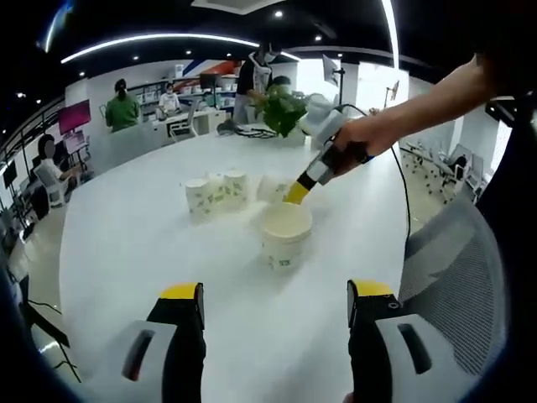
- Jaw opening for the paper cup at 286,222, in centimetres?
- 6.0 cm
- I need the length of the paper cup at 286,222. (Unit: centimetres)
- 10.2 cm
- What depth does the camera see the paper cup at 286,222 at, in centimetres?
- 24.6 cm
